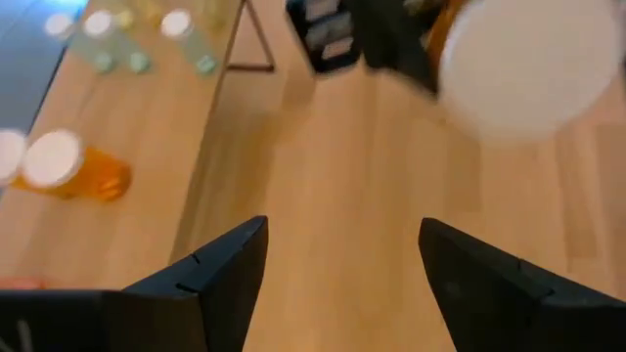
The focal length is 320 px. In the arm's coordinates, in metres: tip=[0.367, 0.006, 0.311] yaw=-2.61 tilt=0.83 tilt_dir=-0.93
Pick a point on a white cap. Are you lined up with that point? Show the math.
White cap: pixel (55, 154)
Spot straight below the gripper: (356, 311)
Error right in the image ≈ -0.224 m
Error up in the image ≈ 0.095 m
Image right, in the arm's axes = (cos(yaw), sin(yaw)) = (cos(-2.61), sin(-2.61)) = (-0.862, -0.507)
Image up, in the arm's axes = (-sin(yaw), cos(yaw)) = (0.507, -0.862)
Move = error right * image right + error up * image up = -0.224 * (-0.862, -0.507) + 0.095 * (0.507, -0.862) = (0.241, 0.032) m
New position = tip + move = (0.367, 0.006) + (0.241, 0.032) = (0.608, 0.038) m
Length of the move = sqrt(0.241^2 + 0.032^2) = 0.243 m
Lined up (within 0.02 m)? 0.243 >= 0.02, so no
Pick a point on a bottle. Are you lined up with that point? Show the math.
Bottle: pixel (62, 30)
Spot straight below the gripper: (356, 311)
Error right in the image ≈ -0.254 m
Error up in the image ≈ 0.221 m
Image right, in the arm's axes = (cos(yaw), sin(yaw)) = (cos(-2.61), sin(-2.61)) = (-0.862, -0.507)
Image up, in the arm's axes = (-sin(yaw), cos(yaw)) = (0.507, -0.862)
Move = error right * image right + error up * image up = -0.254 * (-0.862, -0.507) + 0.221 * (0.507, -0.862) = (0.331, -0.062) m
New position = tip + move = (0.367, 0.006) + (0.331, -0.062) = (0.698, -0.056) m
Length of the move = sqrt(0.331^2 + (-0.062)^2) = 0.337 m
Lined up (within 0.02 m)? 0.337 >= 0.02, so no
